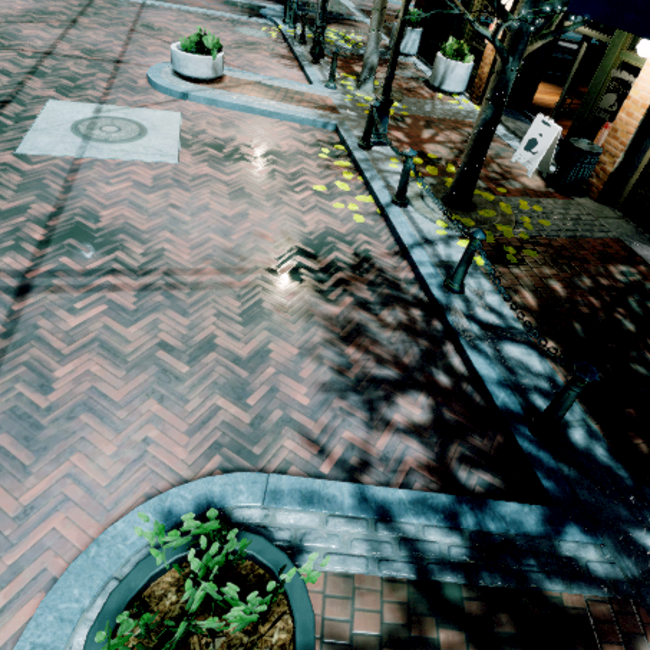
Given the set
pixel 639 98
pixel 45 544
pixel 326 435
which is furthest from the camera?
pixel 639 98

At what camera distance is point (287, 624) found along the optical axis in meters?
2.50

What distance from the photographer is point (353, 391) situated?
14.2 ft

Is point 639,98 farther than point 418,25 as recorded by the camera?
No

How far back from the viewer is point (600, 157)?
7803mm

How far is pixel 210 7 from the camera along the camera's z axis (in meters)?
15.2

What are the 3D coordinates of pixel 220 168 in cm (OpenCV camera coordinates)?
(-159, -244, 704)

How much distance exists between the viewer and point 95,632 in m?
2.33

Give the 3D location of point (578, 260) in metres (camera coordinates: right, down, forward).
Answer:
(3.79, -0.97, 6.45)

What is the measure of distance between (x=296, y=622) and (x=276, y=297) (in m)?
3.23

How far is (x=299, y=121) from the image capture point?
885 centimetres

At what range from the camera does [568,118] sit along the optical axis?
11993 mm

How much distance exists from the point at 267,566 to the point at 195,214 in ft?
15.1

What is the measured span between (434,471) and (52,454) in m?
2.87

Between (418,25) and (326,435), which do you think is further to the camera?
(418,25)

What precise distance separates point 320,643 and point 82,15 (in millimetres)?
14947

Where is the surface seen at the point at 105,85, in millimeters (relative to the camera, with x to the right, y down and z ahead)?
(-4132, -4591, 8704)

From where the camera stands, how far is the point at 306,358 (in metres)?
4.55

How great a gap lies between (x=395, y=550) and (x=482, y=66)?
11925 millimetres

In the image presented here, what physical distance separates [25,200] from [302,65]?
8.45 metres

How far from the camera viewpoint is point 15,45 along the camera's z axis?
31.1 ft

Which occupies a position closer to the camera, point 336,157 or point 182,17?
point 336,157

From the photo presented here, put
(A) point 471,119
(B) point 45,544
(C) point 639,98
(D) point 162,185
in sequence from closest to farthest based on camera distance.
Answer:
(B) point 45,544 < (D) point 162,185 < (C) point 639,98 < (A) point 471,119
